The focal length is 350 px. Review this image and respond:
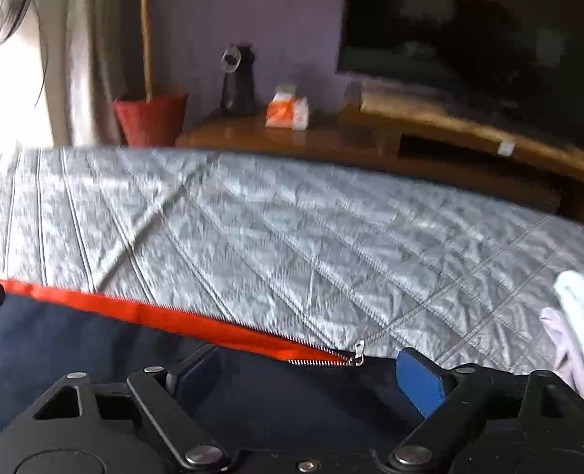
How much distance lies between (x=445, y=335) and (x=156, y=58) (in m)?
1.472

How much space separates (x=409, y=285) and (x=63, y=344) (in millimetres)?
303

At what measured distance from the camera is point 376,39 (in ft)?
2.890

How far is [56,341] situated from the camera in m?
0.224

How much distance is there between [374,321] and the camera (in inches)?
11.21

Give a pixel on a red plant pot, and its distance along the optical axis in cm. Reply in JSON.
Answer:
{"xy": [152, 116], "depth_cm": 99.2}

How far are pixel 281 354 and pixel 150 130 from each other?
983 millimetres

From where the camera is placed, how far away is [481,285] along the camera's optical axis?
1.066ft

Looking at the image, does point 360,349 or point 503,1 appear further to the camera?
point 503,1

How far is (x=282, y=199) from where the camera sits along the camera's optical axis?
437mm

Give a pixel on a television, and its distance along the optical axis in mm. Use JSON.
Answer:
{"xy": [499, 28], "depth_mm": 764}

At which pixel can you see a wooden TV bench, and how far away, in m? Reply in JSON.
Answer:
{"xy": [475, 133], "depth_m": 0.828}

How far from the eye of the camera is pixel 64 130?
110.3 cm

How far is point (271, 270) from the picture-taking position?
1.087 ft

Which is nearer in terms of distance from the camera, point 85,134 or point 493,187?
point 493,187

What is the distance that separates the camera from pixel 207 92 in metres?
1.352

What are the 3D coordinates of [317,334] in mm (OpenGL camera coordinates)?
(20, -76, -271)

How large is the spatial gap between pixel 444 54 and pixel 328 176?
2.268 ft

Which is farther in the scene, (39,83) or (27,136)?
(27,136)

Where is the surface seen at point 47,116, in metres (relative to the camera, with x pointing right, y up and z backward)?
(-0.878, 0.452, -1.013)
